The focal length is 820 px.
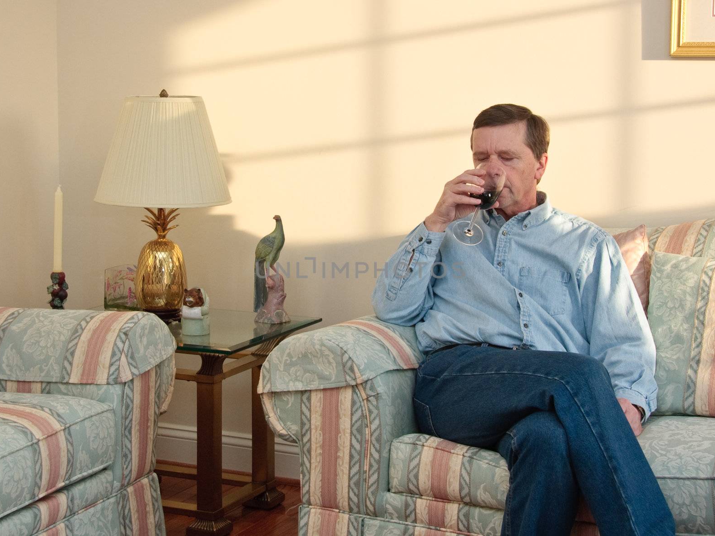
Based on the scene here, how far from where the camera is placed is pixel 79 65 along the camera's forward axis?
2896mm

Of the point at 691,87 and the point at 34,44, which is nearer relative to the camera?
the point at 691,87

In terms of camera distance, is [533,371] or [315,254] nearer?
[533,371]

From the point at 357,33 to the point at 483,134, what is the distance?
81 cm

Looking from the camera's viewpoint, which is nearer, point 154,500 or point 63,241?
point 154,500

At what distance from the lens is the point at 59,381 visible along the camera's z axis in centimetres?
189

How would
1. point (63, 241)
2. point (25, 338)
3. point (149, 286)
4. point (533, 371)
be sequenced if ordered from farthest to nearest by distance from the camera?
point (63, 241) → point (149, 286) → point (25, 338) → point (533, 371)

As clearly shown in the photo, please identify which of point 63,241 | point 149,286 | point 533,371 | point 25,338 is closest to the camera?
point 533,371

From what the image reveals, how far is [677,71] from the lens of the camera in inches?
89.0

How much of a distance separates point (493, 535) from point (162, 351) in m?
0.89

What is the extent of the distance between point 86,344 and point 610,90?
157cm

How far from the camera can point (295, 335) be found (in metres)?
1.78

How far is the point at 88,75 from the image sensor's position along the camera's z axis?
114 inches

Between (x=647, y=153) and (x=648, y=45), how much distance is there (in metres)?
0.30

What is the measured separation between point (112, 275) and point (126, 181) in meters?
0.37

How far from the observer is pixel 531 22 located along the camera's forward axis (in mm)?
2370

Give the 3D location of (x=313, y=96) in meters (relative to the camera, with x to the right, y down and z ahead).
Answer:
(-0.14, -0.55, 2.62)

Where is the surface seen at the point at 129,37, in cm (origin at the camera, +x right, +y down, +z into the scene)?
(-79, -80, 282)

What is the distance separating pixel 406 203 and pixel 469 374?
94 centimetres

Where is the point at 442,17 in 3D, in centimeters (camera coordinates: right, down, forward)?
(26, -75, 245)

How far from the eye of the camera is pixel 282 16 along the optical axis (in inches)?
104

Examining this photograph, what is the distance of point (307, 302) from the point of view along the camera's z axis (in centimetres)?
268

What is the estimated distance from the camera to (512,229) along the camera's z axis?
1.93 metres
